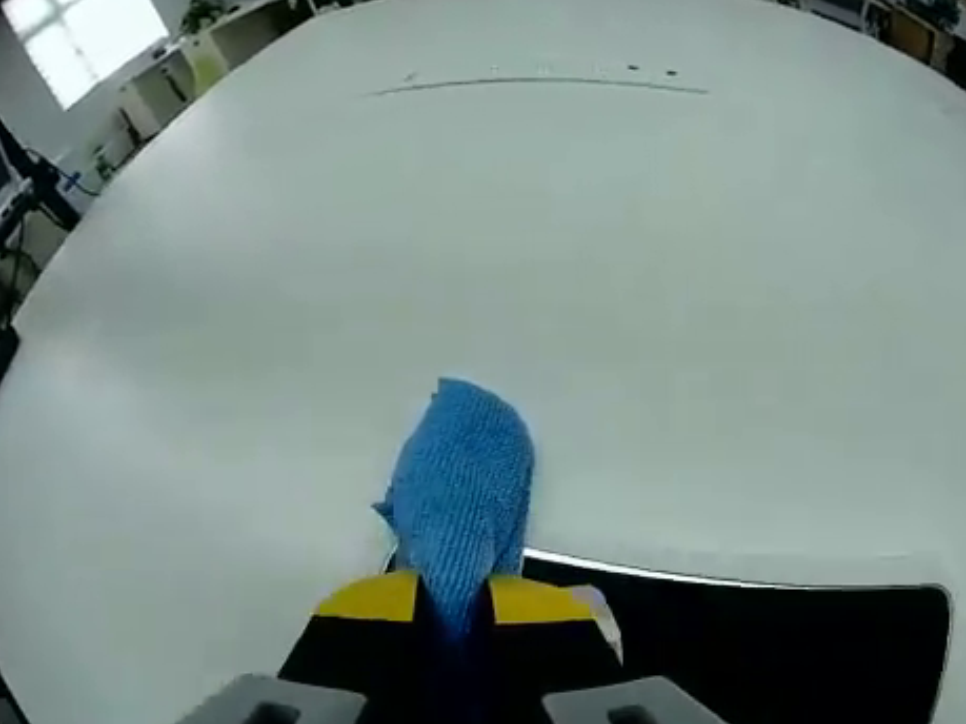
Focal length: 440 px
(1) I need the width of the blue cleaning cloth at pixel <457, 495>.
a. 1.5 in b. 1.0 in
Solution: a
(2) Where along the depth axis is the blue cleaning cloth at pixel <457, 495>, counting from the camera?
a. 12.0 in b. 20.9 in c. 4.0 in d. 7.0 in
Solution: c
